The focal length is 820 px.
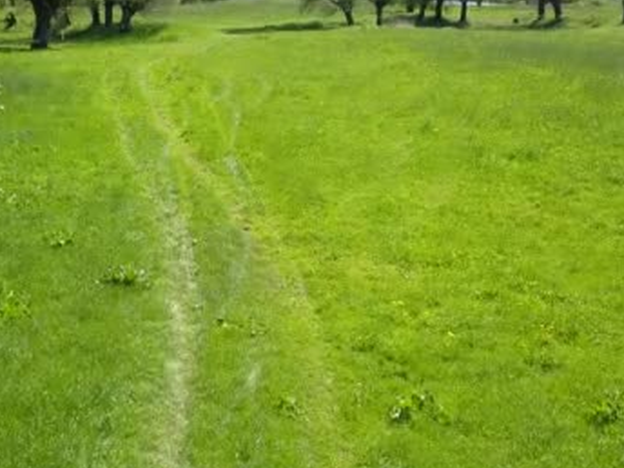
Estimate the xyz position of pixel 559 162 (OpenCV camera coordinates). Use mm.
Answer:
(8404, -2430, 28235)

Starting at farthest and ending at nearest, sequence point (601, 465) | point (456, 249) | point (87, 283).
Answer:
point (456, 249), point (87, 283), point (601, 465)

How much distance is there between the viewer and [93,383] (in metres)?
13.3

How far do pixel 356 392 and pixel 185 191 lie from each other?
12.0 meters

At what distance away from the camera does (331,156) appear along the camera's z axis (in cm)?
2896

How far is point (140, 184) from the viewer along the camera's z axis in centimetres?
2452

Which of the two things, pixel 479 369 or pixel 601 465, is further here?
pixel 479 369

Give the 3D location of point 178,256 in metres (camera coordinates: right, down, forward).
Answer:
(-3.18, 0.54, 19.33)

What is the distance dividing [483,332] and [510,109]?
20.6m

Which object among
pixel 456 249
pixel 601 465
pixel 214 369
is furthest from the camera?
pixel 456 249

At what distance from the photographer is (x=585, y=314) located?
17161mm

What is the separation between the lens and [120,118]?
33262 millimetres

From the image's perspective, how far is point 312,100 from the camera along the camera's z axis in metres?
38.4

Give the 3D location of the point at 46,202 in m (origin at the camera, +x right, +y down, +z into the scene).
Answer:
(-7.28, -0.87, 22.16)

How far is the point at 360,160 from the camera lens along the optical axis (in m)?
28.6

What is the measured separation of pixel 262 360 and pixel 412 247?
281 inches

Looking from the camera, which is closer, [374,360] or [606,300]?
[374,360]

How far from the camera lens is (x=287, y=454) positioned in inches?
477

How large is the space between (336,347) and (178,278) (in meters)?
4.39

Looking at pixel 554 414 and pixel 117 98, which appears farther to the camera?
pixel 117 98

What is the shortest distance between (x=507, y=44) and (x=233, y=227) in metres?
38.6

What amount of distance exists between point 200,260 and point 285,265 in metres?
2.03

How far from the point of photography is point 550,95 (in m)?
37.6
